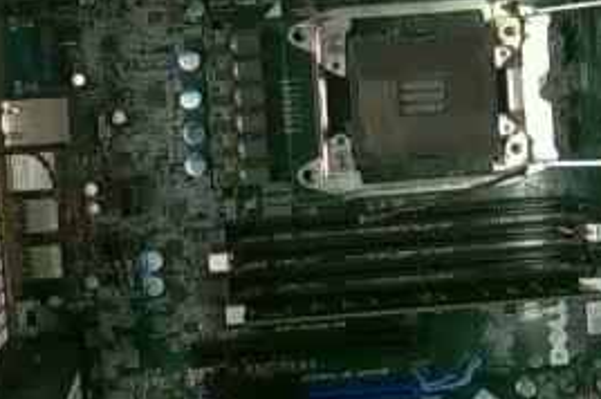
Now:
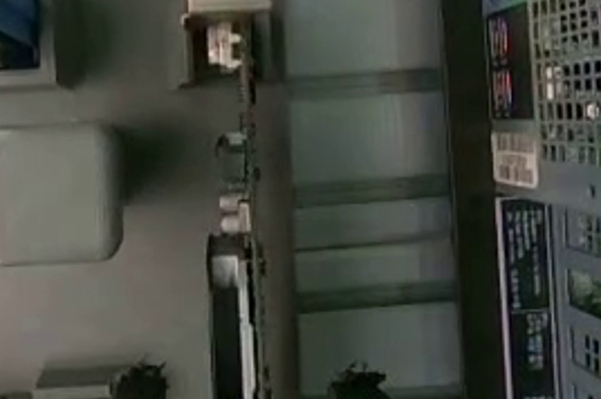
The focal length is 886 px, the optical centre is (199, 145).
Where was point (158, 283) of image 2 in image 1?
out of view
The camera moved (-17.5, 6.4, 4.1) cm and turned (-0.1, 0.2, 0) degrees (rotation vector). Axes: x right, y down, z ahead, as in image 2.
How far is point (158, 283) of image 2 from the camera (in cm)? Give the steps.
In image 1: out of view, so can't triangulate
Depth by eye ≈ 32.3 cm
